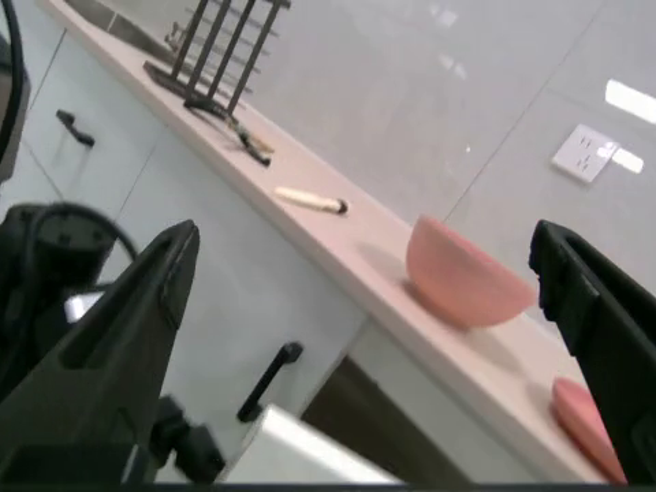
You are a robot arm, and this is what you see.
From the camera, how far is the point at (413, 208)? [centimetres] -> About 104.4 cm
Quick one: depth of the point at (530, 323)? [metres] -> About 0.776 m
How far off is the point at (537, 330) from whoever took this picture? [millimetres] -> About 764 mm
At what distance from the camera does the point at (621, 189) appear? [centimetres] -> About 80.8 cm
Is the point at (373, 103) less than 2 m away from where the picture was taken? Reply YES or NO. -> YES
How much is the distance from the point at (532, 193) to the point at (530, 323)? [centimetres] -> About 28.0 cm
